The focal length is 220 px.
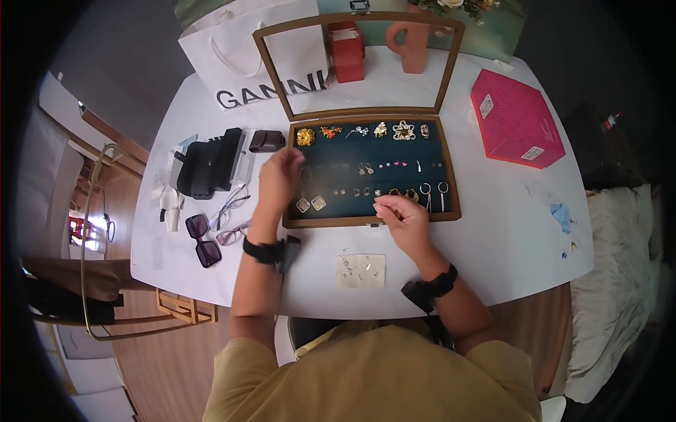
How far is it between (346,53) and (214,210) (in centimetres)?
53.1

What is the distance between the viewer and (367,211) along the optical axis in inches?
16.28

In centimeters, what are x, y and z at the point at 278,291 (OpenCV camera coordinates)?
(-13.2, 14.9, 38.1)

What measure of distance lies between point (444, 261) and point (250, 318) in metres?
0.337

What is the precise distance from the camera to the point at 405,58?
478 mm

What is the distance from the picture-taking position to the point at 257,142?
44.5cm

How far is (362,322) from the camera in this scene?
1.477 feet

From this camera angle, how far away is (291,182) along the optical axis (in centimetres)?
36.1

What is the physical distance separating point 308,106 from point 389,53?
1.113ft

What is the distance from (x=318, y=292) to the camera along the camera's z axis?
1.307ft

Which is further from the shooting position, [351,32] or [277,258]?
[351,32]

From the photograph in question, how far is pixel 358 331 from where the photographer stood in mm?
417

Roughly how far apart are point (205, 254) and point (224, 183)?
0.592 feet

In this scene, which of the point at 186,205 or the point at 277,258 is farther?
the point at 186,205

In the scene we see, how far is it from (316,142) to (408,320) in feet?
1.520

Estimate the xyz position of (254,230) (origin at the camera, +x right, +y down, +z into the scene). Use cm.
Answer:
(-15.1, 2.7, 32.8)

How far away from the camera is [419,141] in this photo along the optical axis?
44.4cm

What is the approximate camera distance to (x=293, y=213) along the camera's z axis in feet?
1.396

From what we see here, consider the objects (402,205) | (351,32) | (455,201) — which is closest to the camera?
(402,205)

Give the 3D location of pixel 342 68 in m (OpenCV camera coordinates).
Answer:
(-0.014, -0.392, 0.487)

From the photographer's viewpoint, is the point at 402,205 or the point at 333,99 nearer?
the point at 402,205

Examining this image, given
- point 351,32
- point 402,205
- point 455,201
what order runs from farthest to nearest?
point 351,32 → point 455,201 → point 402,205

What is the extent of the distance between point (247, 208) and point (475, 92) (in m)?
0.662
